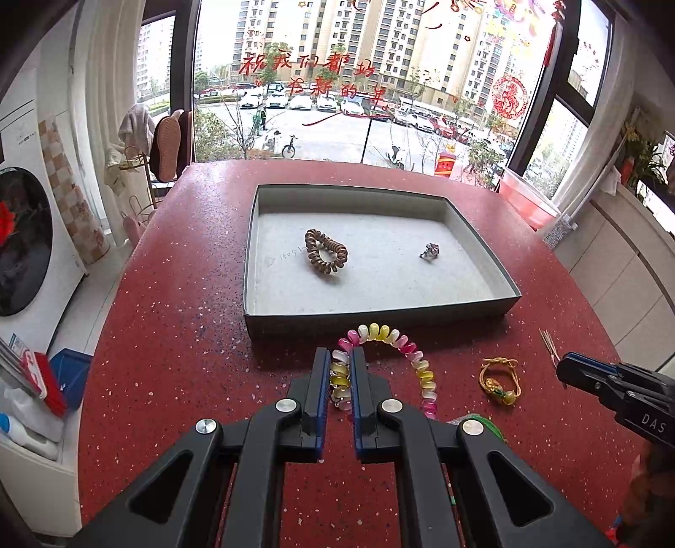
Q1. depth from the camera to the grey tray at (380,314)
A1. Depth: 20 cm.

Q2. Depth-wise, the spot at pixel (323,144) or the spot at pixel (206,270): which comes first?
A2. The spot at pixel (206,270) is nearer the lens.

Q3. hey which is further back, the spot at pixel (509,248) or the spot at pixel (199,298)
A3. The farther one is the spot at pixel (509,248).

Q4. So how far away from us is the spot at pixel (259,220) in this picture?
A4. I'd estimate 31 cm.

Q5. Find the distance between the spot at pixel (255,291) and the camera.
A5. 24 cm, roughly.

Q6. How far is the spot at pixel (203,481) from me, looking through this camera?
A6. Close to 5 cm.

